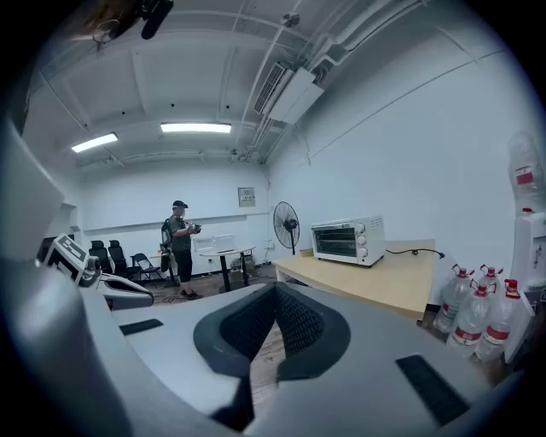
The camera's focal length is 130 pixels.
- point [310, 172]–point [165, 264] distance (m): 2.8
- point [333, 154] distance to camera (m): 1.6
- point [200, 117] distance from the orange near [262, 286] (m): Not in frame.
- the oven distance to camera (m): 0.7
